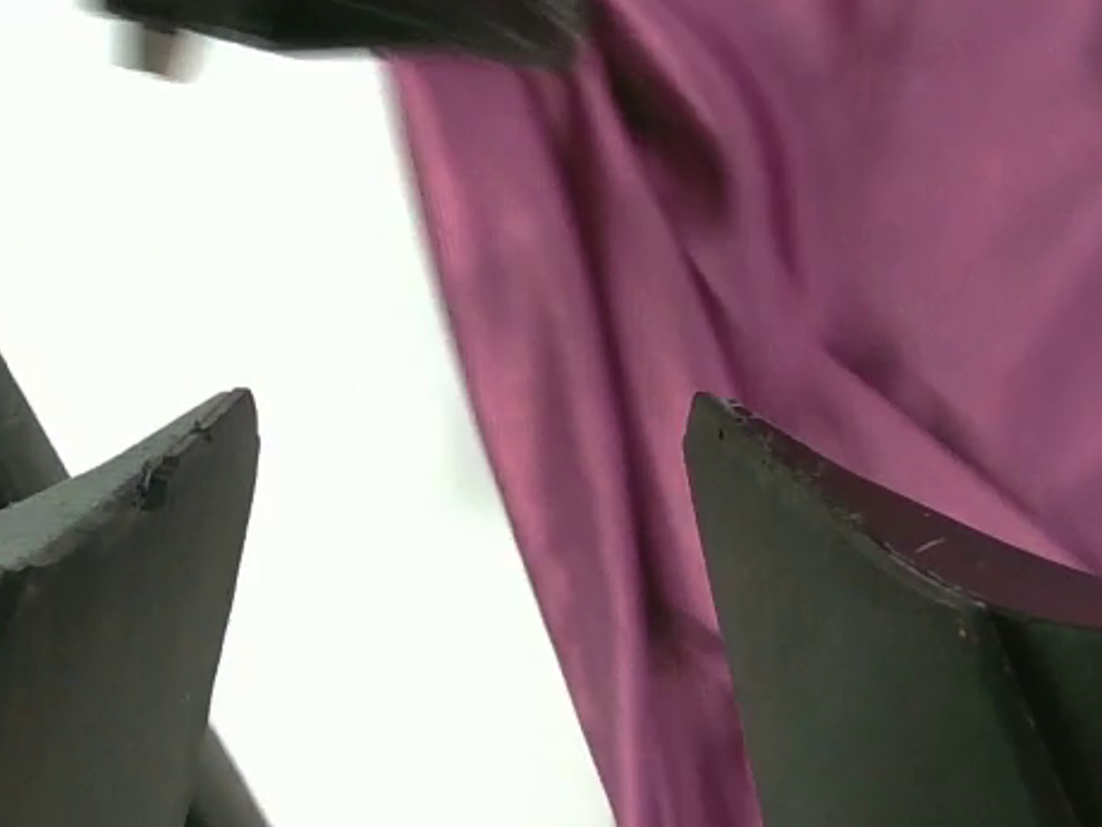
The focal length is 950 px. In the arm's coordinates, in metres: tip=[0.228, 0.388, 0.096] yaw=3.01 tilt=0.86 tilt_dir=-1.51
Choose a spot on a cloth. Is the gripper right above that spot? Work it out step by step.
Cloth: pixel (873, 206)
Where the gripper would land: (543, 343)
Offset right in the picture ≈ 0.074 m
Offset up in the picture ≈ 0.031 m
Picture right, in the arm's axes = (cos(yaw), sin(yaw)) = (cos(3.01), sin(3.01)) = (-0.991, 0.131)
Picture up, in the arm's axes = (-sin(yaw), cos(yaw)) = (-0.131, -0.991)
Move = offset right * picture right + offset up * picture up = 0.074 * (-0.991, 0.131) + 0.031 * (-0.131, -0.991) = (-0.077, -0.021) m
Target = tip + move = (0.228, 0.388) + (-0.077, -0.021) = (0.151, 0.367) m
Length of the move = sqrt((-0.077)^2 + (-0.021)^2) = 0.080 m
Lined up (within 0.02 m)? 0.080 >= 0.02, so no
